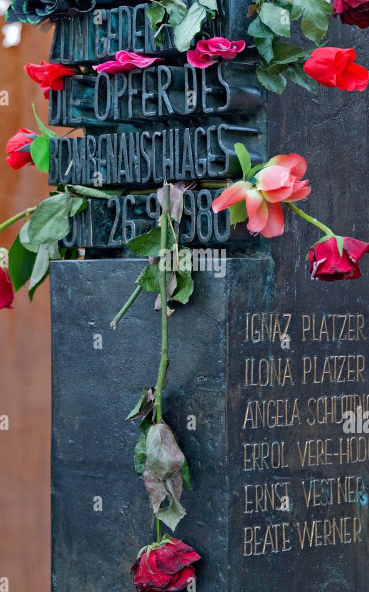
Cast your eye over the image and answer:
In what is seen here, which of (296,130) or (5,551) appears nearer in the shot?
(296,130)

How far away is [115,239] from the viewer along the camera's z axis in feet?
8.69

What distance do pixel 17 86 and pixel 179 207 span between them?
1883mm

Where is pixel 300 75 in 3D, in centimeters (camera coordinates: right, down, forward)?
(22, -41, 250)

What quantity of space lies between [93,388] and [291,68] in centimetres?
74

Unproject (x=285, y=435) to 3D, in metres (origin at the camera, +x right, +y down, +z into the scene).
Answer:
(0.19, 0.27, 2.58)

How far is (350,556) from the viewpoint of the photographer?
8.88ft

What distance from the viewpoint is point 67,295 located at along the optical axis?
2.72 m

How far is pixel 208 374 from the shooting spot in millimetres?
2471

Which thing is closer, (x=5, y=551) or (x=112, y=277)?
(x=112, y=277)

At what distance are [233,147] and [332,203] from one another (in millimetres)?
299

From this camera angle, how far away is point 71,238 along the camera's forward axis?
2724mm

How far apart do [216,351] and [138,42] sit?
0.62 m

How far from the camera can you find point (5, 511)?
4.24 meters

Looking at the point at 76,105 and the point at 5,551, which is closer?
the point at 76,105

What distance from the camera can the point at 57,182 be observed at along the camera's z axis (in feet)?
9.07

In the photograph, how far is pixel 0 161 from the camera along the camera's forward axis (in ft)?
13.8

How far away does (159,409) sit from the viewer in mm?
2450

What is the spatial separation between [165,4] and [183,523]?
3.22 ft

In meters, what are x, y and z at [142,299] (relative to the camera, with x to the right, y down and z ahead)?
(-0.08, 0.01, 2.60)

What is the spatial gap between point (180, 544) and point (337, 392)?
49 centimetres
